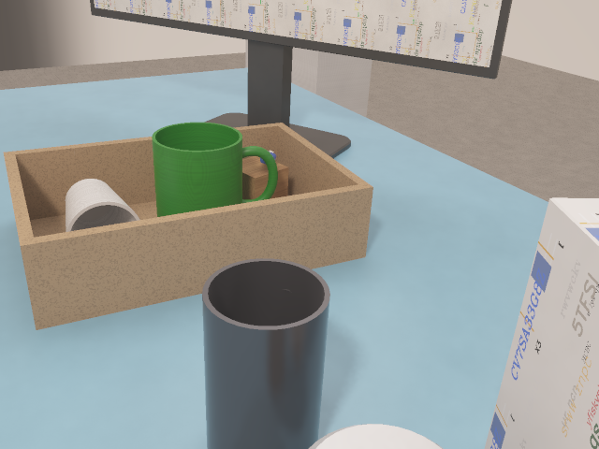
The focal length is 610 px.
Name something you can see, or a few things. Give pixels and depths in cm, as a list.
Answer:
- monitor [331,30]: 73.9 cm
- mug [264,362]: 30.8 cm

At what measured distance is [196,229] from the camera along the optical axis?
494 mm

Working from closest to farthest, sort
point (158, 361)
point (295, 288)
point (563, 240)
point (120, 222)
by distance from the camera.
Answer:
point (563, 240), point (295, 288), point (158, 361), point (120, 222)

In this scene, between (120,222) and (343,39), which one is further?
(343,39)

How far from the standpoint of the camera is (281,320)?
1.233 feet

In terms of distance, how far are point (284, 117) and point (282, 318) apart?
51.3 centimetres

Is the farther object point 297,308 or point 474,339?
point 474,339

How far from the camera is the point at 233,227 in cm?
51.0

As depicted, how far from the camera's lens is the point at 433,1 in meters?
0.668

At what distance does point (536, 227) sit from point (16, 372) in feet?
1.739

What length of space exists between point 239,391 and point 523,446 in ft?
0.467

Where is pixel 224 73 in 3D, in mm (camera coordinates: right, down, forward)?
(-152, -305, 1223)

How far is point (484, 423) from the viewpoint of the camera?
40.5cm

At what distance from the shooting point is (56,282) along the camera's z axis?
1.508ft

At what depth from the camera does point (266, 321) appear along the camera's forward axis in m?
0.378

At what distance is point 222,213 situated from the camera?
499 mm

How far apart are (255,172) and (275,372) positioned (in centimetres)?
35.3

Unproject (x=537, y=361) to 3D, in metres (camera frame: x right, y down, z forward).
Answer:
(0.095, 0.054, 0.241)
